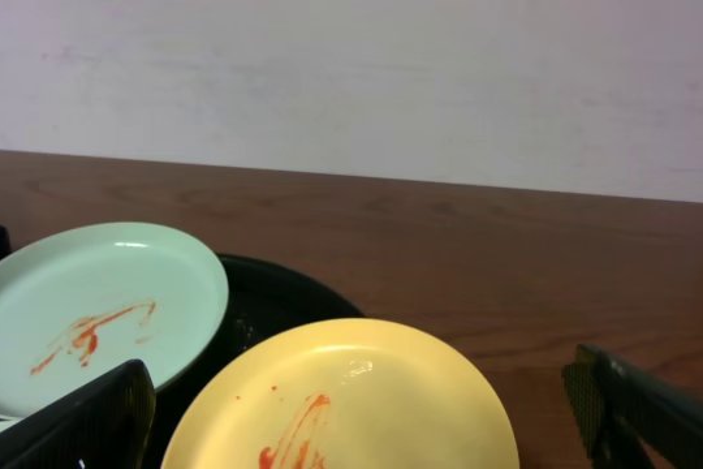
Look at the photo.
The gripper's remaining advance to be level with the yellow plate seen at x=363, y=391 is 133 mm.
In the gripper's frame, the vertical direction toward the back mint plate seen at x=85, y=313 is down.
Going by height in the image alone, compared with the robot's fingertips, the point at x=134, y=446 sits lower.
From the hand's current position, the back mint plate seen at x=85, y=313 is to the left.
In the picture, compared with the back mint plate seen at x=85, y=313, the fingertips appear lower.
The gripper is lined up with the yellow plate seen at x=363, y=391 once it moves 10 mm to the right and 134 mm down.
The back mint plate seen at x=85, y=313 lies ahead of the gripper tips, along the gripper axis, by 189 mm.
